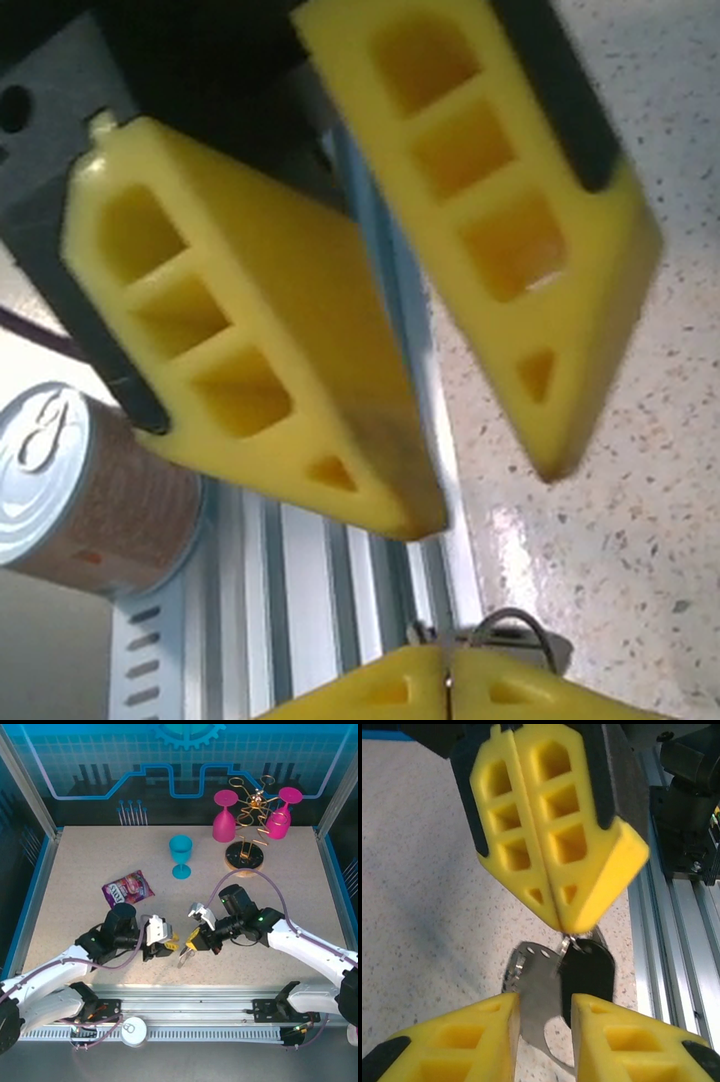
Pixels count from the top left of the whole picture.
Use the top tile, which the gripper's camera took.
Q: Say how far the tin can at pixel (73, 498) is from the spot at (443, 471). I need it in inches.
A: 5.2in.
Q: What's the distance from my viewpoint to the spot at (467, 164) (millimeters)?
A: 100mm.
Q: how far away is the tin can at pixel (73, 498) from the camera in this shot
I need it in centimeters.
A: 31.6cm.
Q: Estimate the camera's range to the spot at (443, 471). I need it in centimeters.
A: 31.2cm.
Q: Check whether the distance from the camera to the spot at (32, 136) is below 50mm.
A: No.
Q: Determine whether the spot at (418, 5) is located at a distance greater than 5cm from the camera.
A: Yes.
